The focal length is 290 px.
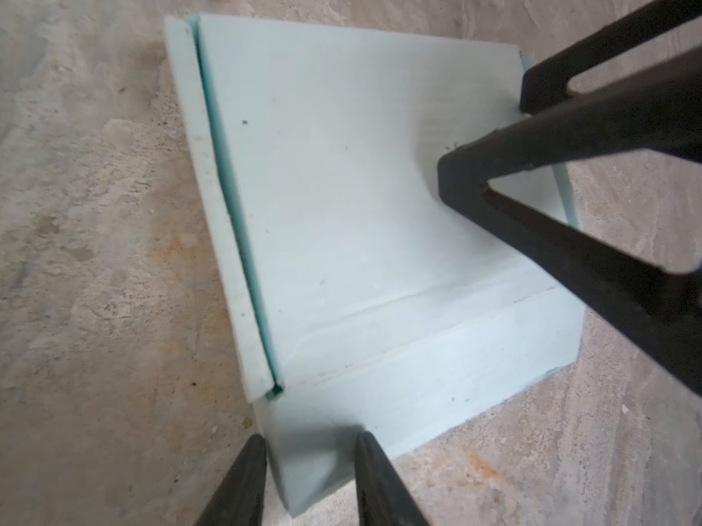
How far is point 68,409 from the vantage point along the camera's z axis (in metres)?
0.081

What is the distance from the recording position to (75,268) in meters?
0.089

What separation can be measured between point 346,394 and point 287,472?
1.05 inches

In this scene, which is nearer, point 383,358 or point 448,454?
point 383,358

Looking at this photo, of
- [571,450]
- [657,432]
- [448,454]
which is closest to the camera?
[448,454]

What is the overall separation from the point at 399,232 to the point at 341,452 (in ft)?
0.222

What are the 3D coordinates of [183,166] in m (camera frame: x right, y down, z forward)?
(-0.067, -0.036, 0.111)

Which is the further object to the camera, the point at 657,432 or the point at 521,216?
the point at 657,432

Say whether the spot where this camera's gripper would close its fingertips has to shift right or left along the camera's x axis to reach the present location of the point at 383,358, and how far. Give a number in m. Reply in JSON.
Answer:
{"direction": "right", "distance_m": 0.023}

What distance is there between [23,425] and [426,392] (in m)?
0.131

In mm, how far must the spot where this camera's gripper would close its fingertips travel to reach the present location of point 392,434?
29

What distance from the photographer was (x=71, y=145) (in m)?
0.094

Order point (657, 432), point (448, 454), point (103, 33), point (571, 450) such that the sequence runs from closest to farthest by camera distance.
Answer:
point (103, 33) → point (448, 454) → point (571, 450) → point (657, 432)

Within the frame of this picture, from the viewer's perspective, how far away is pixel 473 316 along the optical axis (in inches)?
4.37

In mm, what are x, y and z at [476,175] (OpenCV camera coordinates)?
(36, -24, 95)

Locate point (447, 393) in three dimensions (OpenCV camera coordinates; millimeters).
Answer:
(34, 45, 110)

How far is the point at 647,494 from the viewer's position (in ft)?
0.719

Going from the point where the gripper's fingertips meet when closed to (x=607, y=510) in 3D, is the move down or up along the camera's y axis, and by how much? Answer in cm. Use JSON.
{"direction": "down", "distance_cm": 8.7}

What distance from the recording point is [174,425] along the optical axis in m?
0.095

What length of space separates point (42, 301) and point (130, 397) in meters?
0.041

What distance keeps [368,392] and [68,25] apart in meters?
0.163

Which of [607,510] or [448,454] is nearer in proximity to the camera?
[448,454]

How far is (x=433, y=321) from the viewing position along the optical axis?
0.335 ft

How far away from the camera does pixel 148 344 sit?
95 mm

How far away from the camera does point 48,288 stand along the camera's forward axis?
84 mm

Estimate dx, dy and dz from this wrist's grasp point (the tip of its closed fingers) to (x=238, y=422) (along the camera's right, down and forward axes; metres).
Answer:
(-0.029, 0.001, 0.015)

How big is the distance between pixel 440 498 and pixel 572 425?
106mm
